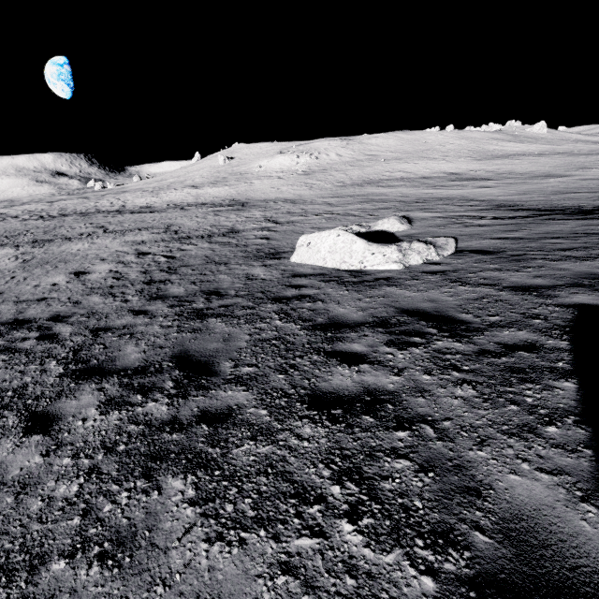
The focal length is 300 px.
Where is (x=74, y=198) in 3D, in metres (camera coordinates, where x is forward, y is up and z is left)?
(61.62, 20.70, 46.32)

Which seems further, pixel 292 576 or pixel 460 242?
pixel 460 242

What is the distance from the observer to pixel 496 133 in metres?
66.9

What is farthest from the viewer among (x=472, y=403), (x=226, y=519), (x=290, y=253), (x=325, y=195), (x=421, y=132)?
(x=421, y=132)

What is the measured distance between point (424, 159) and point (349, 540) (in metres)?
56.0

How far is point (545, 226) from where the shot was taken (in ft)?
39.7

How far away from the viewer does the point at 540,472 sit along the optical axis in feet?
7.70

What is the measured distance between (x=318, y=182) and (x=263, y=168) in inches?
699

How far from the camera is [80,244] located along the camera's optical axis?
1912cm

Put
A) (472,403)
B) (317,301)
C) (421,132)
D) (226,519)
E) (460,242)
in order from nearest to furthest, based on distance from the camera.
(226,519) < (472,403) < (317,301) < (460,242) < (421,132)

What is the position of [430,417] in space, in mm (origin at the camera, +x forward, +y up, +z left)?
(3053, -1207, -1331)

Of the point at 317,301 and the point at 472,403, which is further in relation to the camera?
the point at 317,301

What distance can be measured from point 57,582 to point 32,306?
1010 centimetres

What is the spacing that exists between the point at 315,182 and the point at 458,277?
130 feet

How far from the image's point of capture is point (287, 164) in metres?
54.9

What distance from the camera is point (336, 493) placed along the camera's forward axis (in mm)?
2400

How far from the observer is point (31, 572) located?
2.13 meters

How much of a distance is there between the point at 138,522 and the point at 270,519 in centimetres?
107

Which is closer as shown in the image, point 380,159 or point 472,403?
point 472,403

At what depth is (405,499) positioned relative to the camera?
228 centimetres

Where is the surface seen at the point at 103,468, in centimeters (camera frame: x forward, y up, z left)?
(297, -168, 194)

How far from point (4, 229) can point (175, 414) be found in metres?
38.6

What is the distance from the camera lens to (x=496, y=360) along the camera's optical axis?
386 cm
